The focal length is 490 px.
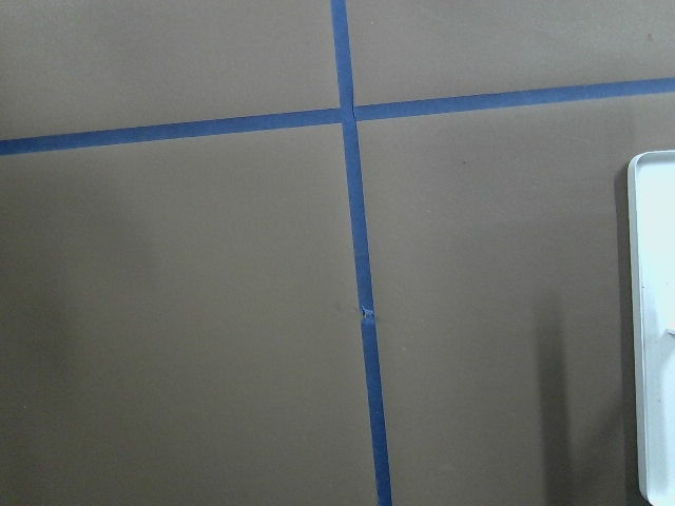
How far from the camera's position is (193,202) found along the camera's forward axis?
0.33 metres

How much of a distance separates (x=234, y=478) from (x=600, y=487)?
254 mm

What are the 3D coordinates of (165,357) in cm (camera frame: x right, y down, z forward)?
(-11.8, 6.9, 33.4)

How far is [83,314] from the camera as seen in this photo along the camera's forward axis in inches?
13.07

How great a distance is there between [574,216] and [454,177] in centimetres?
8.6

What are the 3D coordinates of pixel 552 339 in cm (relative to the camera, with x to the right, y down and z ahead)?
(14.6, 5.8, 33.5)

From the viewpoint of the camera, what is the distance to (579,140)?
329mm

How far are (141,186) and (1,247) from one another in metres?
0.10

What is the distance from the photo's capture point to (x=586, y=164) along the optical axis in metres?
0.33

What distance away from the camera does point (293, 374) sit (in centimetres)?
33.5

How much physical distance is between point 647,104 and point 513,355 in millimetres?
191

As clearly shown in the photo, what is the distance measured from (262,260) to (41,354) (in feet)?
0.54

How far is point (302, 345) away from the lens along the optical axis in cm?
33.4

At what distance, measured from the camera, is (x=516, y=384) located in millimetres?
336

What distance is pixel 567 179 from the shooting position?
0.33 meters

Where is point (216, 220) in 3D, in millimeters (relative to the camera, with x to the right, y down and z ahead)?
(-81, -24, 330)

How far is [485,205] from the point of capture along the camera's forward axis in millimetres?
330

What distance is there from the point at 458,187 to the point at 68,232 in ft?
0.87
